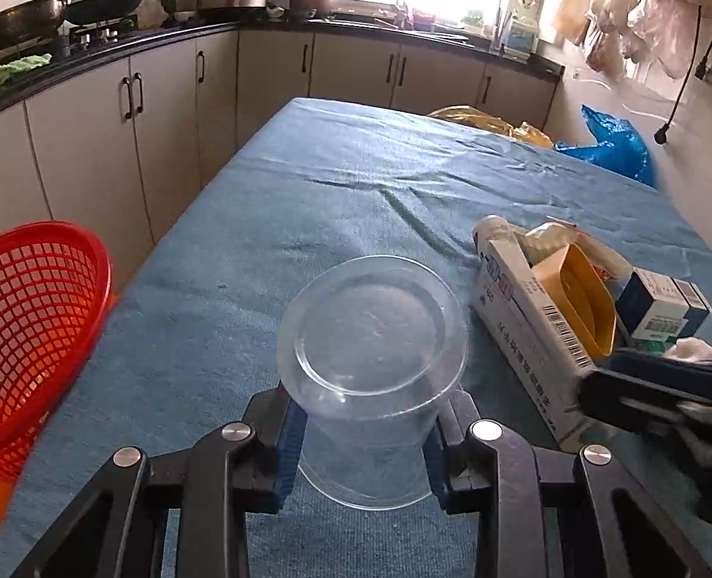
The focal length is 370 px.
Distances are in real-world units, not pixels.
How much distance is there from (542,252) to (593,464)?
21.5 centimetres

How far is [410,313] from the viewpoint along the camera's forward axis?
9.7cm

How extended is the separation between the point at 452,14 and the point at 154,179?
68.68 inches

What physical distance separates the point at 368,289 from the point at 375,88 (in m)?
1.581

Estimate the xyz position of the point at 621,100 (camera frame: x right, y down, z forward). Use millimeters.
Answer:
(820, -565, 815)

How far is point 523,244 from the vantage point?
0.254 meters

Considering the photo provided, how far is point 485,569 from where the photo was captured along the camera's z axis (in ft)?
0.153

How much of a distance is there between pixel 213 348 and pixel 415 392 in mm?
127

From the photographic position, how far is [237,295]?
207 millimetres

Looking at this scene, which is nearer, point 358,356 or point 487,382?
point 358,356

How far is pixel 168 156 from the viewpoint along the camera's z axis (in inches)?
44.74

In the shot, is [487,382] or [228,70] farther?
[228,70]

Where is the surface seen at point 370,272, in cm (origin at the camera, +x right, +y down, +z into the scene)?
(0.4, -0.5, 10.6)

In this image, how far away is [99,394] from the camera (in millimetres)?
142

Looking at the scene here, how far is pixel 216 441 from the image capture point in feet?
0.251

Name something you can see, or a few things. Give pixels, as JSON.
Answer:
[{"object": "thin transparent plastic cup", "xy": [373, 339]}]

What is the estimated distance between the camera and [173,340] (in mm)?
175

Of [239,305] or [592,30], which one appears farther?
[592,30]
